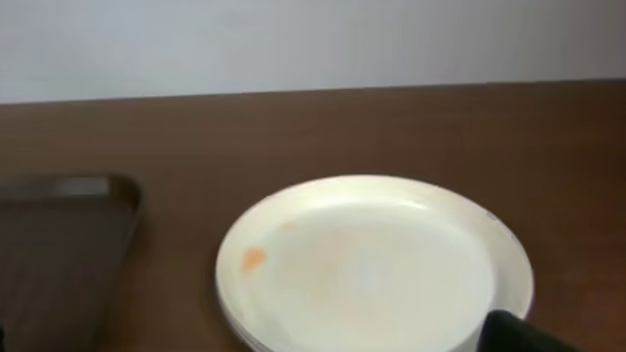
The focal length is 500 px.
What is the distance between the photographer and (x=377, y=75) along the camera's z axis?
617 mm

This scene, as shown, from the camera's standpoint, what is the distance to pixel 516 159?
1.566 ft

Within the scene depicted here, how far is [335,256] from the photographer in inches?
13.98

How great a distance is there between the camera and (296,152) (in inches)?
19.43

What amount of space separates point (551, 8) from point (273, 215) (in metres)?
0.417

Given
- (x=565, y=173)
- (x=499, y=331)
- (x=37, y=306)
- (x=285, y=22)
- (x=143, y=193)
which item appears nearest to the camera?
(x=499, y=331)

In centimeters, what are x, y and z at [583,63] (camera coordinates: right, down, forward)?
(31.1, -13.2, 62.2)

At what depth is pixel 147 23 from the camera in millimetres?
565

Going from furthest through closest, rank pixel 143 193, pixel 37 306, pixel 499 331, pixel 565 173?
pixel 565 173
pixel 143 193
pixel 37 306
pixel 499 331

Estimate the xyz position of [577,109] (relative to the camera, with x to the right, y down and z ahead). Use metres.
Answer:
(0.275, -0.071, 0.565)

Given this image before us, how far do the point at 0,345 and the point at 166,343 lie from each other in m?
0.220

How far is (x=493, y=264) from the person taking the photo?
1.120 ft

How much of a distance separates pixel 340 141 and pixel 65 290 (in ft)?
0.963

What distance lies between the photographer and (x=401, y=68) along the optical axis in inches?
24.16

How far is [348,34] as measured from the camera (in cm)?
58.7

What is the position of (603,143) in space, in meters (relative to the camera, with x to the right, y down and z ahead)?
(0.266, -0.032, 0.504)

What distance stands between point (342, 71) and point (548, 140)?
233 millimetres

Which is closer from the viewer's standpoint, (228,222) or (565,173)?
(228,222)

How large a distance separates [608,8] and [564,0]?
0.163ft

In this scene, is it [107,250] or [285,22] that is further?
[285,22]

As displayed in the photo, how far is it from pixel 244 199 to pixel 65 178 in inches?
6.57

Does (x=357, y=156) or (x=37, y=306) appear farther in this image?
(x=357, y=156)

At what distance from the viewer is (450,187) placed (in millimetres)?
441
